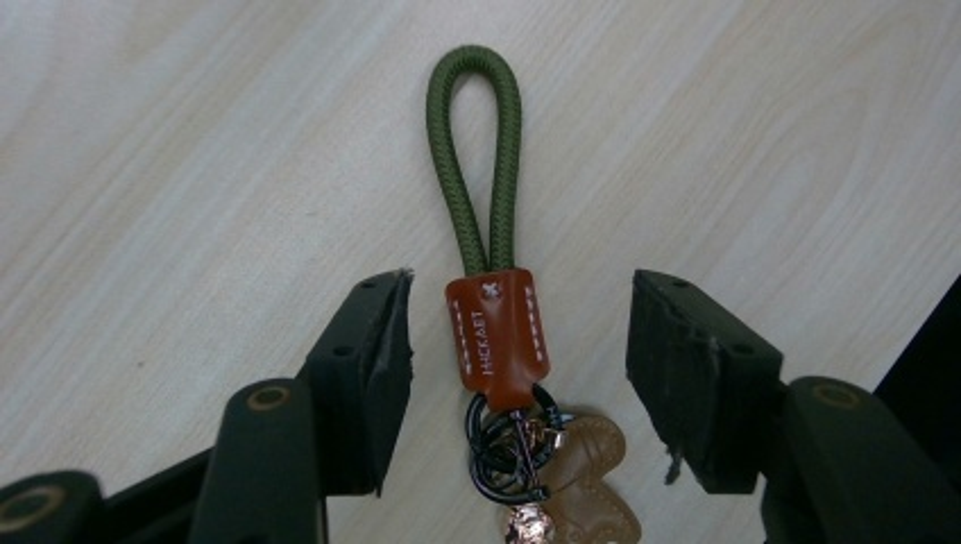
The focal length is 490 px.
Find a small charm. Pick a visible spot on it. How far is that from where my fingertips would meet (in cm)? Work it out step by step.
Where the fingertips would meet: at (522, 305), depth ≈ 11.4 cm
Small charm: at (529, 520), depth ≈ 14.1 cm
Ahead = object depth − fingertip depth = 14.1 − 11.4 = 2.7 cm
Right of the fingertips ≈ 0.4 cm
Down from the fingertips ≈ 6.4 cm
Total distance = √(ahead² + right² + down²) = √(2.7² + 0.4² + 6.4²) = 7.0 cm
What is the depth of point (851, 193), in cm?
15.5
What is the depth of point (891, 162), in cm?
15.5
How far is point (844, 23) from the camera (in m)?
0.154
